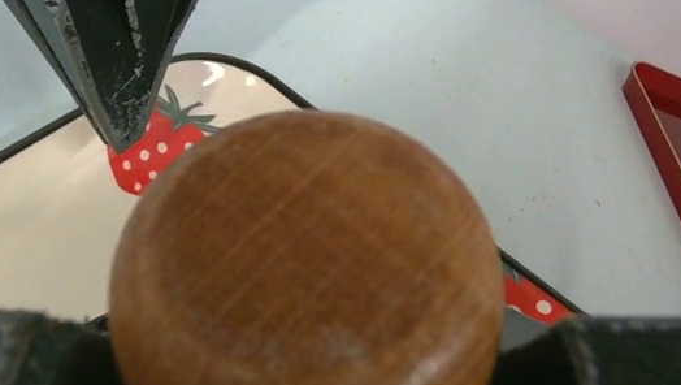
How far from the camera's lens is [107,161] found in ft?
0.791

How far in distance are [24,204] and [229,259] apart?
190mm

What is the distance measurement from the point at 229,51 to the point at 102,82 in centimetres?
14.5

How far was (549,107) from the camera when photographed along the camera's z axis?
0.423 metres

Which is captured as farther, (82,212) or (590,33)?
(590,33)

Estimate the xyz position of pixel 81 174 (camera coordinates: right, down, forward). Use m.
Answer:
(-0.110, -0.008, 0.233)

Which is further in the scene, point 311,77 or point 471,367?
point 311,77

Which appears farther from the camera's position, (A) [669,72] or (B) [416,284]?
(A) [669,72]

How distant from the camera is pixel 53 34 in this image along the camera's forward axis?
0.159 metres

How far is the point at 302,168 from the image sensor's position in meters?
0.070

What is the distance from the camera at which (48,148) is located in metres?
0.234

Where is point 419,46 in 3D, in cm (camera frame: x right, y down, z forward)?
(5.7, -10.7, 40.3)

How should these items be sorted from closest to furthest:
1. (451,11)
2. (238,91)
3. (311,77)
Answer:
(238,91) < (311,77) < (451,11)

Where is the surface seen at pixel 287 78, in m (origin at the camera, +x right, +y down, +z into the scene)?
(-0.031, -0.067, 0.324)

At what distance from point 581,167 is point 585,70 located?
139 mm

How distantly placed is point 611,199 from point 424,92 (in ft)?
0.479

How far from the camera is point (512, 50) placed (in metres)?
0.457

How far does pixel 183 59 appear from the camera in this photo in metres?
0.292

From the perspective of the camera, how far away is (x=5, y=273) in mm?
196

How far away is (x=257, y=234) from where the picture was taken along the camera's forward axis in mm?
64

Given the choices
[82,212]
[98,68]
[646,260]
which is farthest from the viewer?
[646,260]

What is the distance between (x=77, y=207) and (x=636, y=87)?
444 mm

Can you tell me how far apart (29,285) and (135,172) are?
0.218ft
